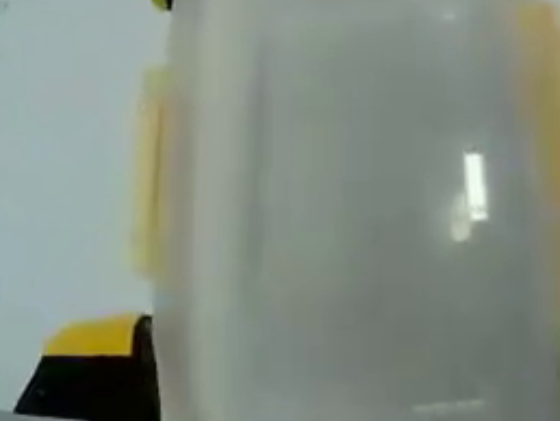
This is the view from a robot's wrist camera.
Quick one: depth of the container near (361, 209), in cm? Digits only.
18.6

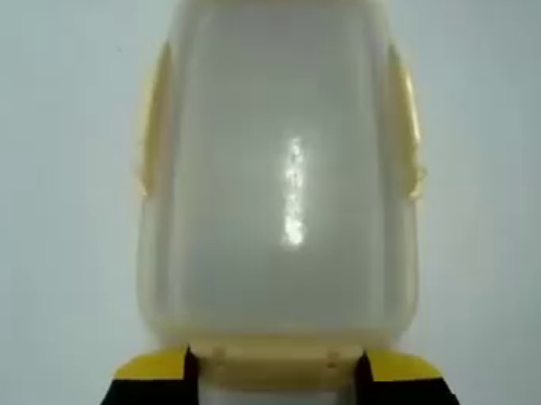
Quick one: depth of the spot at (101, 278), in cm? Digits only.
13.0

